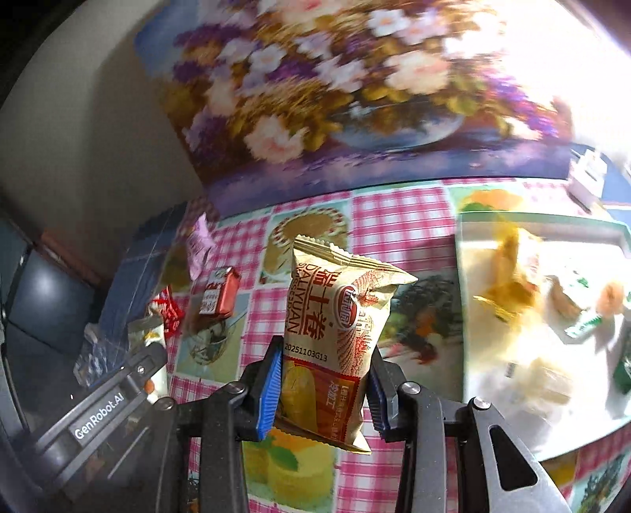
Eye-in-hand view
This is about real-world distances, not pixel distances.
Straight-line distance, the point at (x=135, y=151) to the point at (x=304, y=243): 575 mm.
Between the point at (x=517, y=369) and the point at (x=331, y=139), the lens is nearest to the point at (x=517, y=369).
The point at (x=304, y=243) is at a depth of 125 mm.
The depth at the point at (x=387, y=480) is 145 mm.
The direct distance between the point at (x=387, y=480) and the point at (x=148, y=278) works out to 524 mm.
The depth of the point at (x=488, y=148) is 220 mm.
